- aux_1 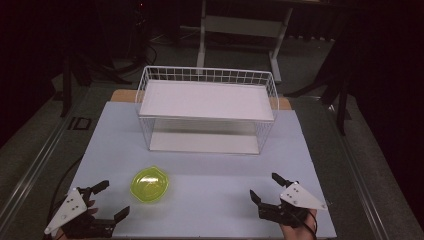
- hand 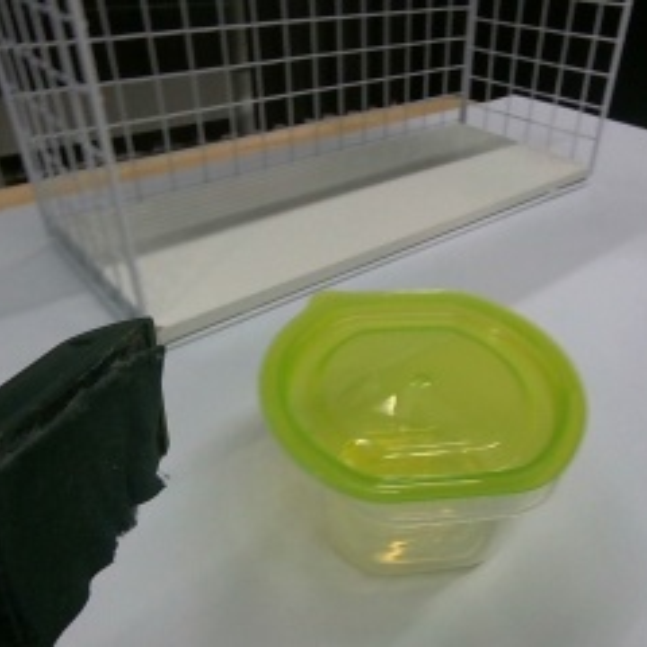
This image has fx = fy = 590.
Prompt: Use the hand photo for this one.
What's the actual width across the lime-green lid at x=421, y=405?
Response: 102 mm

